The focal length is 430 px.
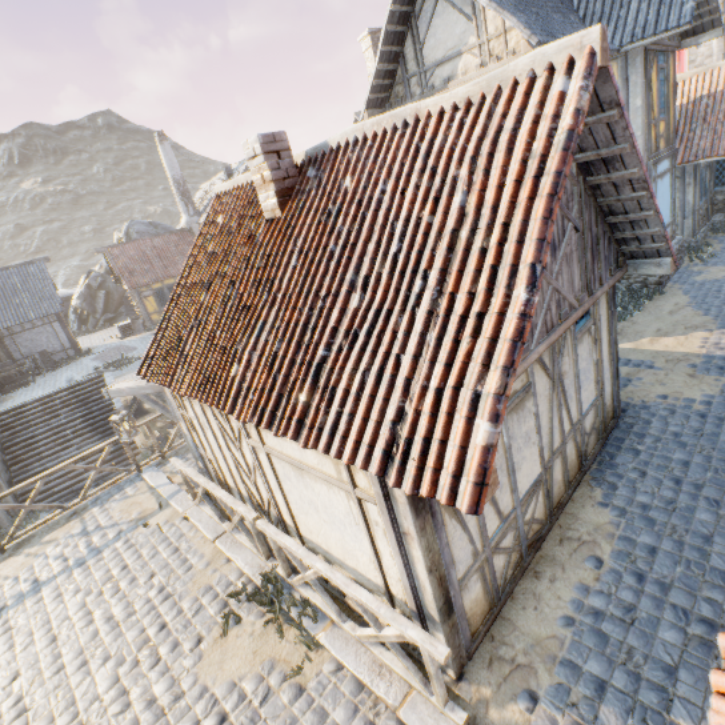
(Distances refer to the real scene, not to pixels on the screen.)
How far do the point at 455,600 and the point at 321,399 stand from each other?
8.56 feet

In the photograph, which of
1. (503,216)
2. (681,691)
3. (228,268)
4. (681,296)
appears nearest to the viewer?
(503,216)

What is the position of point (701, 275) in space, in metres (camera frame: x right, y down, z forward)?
(11.31, -2.93, 13.63)

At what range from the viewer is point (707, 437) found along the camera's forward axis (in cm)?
711

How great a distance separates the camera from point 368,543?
4737 mm

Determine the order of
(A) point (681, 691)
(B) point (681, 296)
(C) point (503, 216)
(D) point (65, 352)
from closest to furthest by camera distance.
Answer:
(C) point (503, 216)
(A) point (681, 691)
(B) point (681, 296)
(D) point (65, 352)

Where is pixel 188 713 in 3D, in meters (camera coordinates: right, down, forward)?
(-2.09, 4.23, 5.40)

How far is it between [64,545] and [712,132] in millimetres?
22892

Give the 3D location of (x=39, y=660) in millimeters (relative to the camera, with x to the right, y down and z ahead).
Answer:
(-4824, 4446, 6759)

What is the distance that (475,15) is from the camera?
9207mm

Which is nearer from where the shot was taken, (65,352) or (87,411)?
(87,411)

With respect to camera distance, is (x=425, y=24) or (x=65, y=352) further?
(x=65, y=352)

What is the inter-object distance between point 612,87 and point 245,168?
26863mm

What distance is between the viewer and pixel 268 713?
5.13m

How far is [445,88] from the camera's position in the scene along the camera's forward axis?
10383 millimetres

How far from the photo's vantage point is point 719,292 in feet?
39.7

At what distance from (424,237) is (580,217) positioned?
8.03 ft

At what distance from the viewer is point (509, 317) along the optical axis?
3.38 metres

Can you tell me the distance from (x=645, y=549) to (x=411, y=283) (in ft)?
15.9

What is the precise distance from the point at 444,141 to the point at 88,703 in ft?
27.4

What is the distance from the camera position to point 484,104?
447 centimetres

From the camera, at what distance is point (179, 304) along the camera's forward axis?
8.46 m
